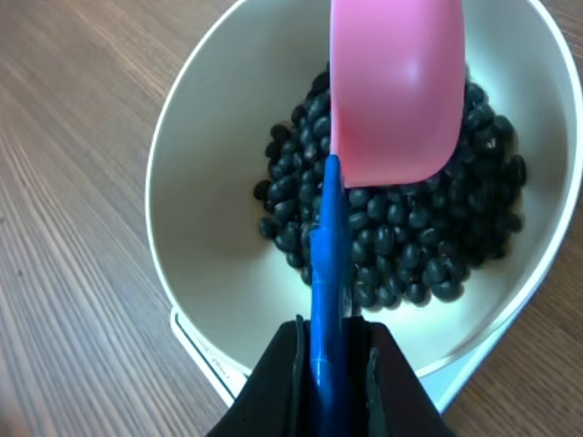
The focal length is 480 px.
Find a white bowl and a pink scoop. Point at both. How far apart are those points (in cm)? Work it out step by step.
White bowl: at (234, 289), depth ~ 20.4 cm
Pink scoop: at (398, 40), depth ~ 12.4 cm
Gap across the image ~ 10.3 cm
Depth gap = 20.4 - 12.4 = 8.0 cm
Total distance = sqrt(gap across the image**2 + depth gap**2) = sqrt(10.3**2 + 8.0**2) = 13.0 cm
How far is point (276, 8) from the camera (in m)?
0.21
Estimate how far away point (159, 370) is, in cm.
30.0
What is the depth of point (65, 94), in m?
0.43
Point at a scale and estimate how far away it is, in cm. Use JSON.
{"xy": [445, 383], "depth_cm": 20.6}
